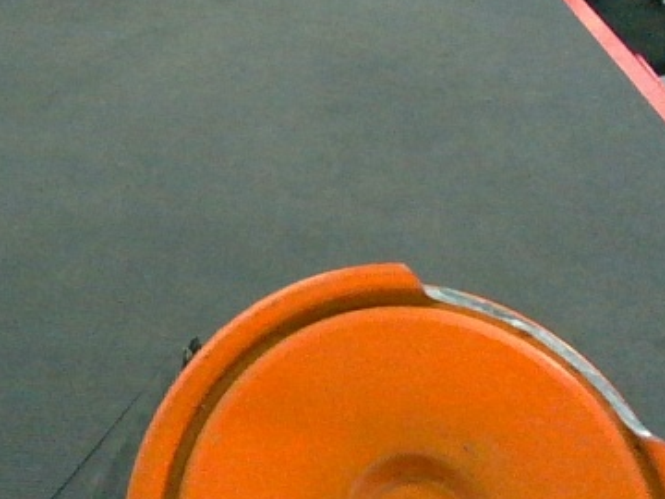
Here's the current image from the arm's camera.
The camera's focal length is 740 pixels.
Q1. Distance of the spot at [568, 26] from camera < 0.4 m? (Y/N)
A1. N.

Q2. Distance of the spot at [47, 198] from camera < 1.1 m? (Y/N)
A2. Y.

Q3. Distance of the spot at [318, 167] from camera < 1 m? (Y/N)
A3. Y.

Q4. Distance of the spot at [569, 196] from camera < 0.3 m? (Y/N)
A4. N.

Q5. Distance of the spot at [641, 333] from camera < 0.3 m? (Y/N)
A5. N.

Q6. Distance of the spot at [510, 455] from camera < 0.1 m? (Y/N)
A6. Y.

